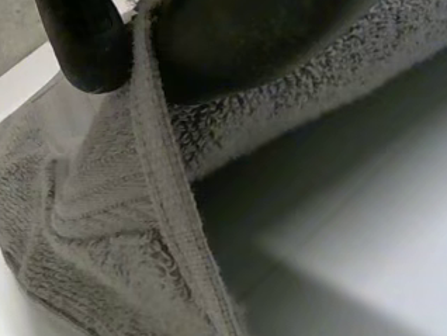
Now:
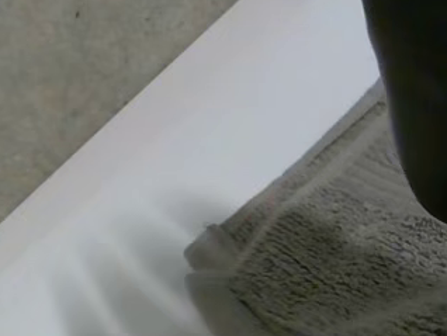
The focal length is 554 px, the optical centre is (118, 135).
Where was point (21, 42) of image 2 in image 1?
out of view
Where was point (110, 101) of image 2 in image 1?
out of view
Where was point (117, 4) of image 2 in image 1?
out of view
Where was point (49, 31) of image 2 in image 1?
out of view
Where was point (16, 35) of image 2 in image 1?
out of view
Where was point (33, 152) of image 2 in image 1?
out of view
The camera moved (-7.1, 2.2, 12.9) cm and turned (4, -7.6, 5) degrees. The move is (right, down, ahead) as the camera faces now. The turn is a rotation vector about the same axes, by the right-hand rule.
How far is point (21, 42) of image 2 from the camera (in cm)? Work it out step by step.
Same point in image 1: out of view, so can't triangulate
Estimated depth ≈ 53.3 cm
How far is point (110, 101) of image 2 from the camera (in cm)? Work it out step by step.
Same point in image 1: out of view, so can't triangulate
Estimated depth ≈ 56.3 cm
